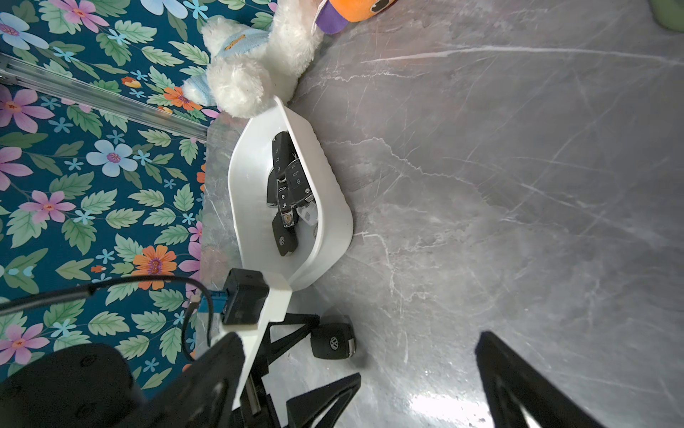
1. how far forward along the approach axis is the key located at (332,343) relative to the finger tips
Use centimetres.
11.3 cm
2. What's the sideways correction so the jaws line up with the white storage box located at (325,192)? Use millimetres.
27 mm left
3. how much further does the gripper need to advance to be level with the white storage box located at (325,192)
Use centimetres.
17.1 cm
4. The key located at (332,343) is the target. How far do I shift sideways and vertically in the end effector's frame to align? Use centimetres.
2.1 cm left and 15.5 cm down
